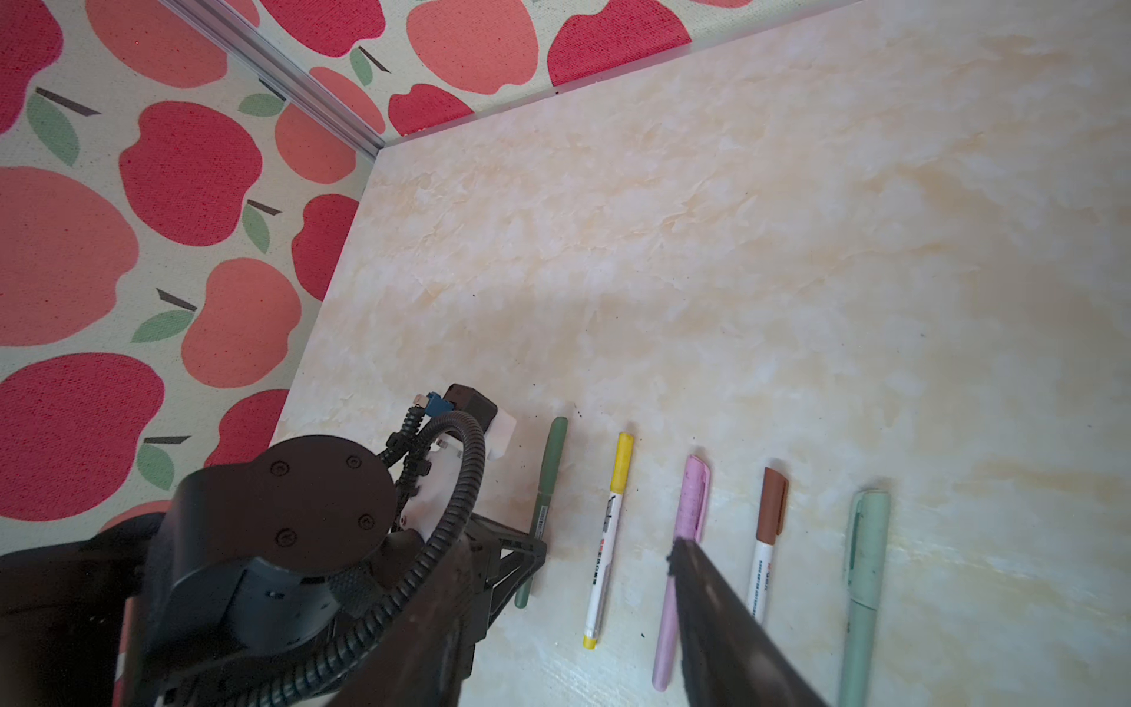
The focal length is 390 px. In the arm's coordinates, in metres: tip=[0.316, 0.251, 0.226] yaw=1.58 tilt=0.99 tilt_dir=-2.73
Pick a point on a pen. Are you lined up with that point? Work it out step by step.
Pen: pixel (594, 612)
Spot straight below the gripper: (728, 532)
Error right in the picture ≈ -0.097 m
Error up in the picture ≈ -0.048 m
Picture right, in the arm's axes = (cos(yaw), sin(yaw)) = (cos(1.58), sin(1.58)) = (-0.009, 1.000)
Picture up, in the arm's axes = (-sin(yaw), cos(yaw)) = (-1.000, -0.009)
Move = error right × picture right + error up × picture up = -0.097 × (-0.009, 1.000) + (-0.048) × (-1.000, -0.009) = (0.049, -0.097) m
New position = tip + move = (0.316, 0.251) + (0.049, -0.097) = (0.365, 0.154) m
Distance to move = √(0.049² + (-0.097)²) = 0.109 m
Lined up (within 0.02 m)? 0.109 ≥ 0.02, so no
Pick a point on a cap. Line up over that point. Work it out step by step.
Cap: pixel (775, 484)
Spot straight below the gripper: (728, 532)
Error right in the picture ≈ 0.034 m
Error up in the picture ≈ 0.027 m
Picture right, in the arm's axes = (cos(yaw), sin(yaw)) = (cos(1.58), sin(1.58)) = (-0.009, 1.000)
Picture up, in the arm's axes = (-sin(yaw), cos(yaw)) = (-1.000, -0.009)
Move = error right × picture right + error up × picture up = 0.034 × (-0.009, 1.000) + 0.027 × (-1.000, -0.009) = (-0.027, 0.034) m
New position = tip + move = (0.316, 0.251) + (-0.027, 0.034) = (0.289, 0.285) m
Distance to move = √((-0.027)² + 0.034²) = 0.043 m
Lined up before the move (within 0.02 m)? 0.043 ≥ 0.02, so no
